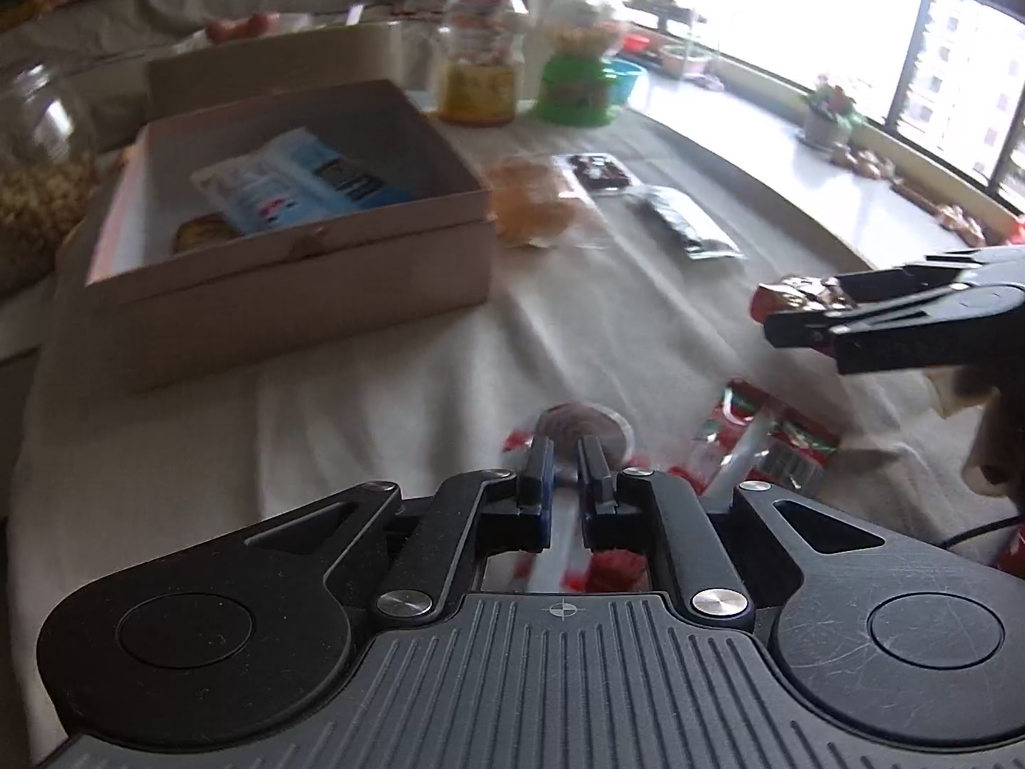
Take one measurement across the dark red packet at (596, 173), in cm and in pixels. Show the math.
Real span ≈ 4.7 cm
Edges: (573, 173), (629, 173)
Apparent span = 629 - 573 = 56 px
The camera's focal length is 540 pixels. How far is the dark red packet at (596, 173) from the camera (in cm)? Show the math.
Distance = focal length * real span / apparent span = 540 * 4.7 / 56 = 45.3 cm
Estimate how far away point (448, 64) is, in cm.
46.0
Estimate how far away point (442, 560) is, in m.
0.070
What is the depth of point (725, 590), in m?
0.062
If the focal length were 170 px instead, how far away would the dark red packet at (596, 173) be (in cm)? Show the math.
Distance = focal length * real span / apparent span = 170 * 4.7 / 56 = 14.3 cm
